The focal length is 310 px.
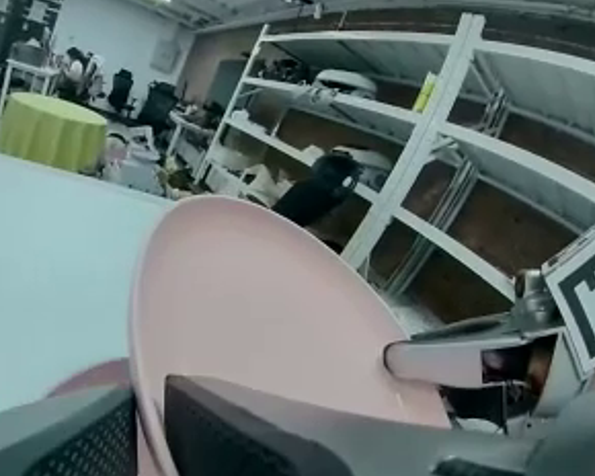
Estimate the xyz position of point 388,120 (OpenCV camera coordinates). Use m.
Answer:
(0.540, -0.642, 1.809)

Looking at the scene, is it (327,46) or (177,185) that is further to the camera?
(177,185)

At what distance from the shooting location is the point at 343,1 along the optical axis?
2.86 metres

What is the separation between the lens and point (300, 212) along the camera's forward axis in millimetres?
1560

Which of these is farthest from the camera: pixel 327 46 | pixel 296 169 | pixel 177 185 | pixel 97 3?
pixel 97 3

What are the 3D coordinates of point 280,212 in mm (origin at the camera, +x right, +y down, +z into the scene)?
(-74, -113, 1421)

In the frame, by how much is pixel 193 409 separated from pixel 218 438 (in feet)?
0.04

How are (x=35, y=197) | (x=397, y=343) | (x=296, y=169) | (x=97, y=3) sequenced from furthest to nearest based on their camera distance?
(x=97, y=3) → (x=296, y=169) → (x=35, y=197) → (x=397, y=343)

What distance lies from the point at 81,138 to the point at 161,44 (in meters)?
5.34

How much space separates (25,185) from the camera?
0.39 m

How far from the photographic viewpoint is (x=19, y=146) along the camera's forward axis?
3.584ft

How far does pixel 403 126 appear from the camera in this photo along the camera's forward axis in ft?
5.87

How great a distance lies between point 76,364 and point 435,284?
2.04 metres

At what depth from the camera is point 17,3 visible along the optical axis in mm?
3249

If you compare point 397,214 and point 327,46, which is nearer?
point 397,214

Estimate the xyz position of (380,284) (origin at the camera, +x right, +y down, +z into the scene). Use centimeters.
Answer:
(52.0, 28.1, 207.3)

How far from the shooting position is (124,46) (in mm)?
4830

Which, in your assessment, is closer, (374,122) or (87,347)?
(87,347)

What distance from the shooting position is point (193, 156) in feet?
15.70

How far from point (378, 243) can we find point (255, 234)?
217.9 cm

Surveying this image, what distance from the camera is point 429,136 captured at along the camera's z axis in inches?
58.74

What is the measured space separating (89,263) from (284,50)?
3.09 metres
